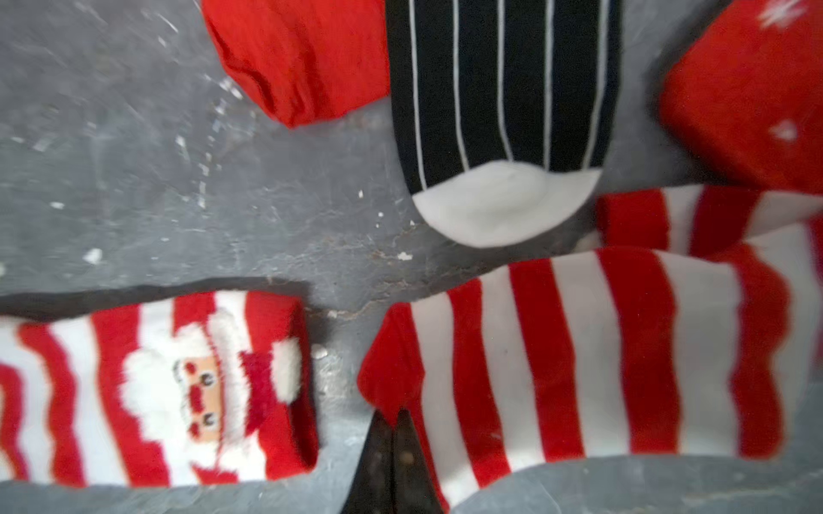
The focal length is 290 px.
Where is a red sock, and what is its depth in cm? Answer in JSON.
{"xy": [304, 54], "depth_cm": 11.4}
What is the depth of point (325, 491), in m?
0.13
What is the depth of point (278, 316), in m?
0.12
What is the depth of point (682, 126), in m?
0.11
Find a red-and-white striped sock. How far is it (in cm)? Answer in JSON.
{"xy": [158, 393], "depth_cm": 12.4}
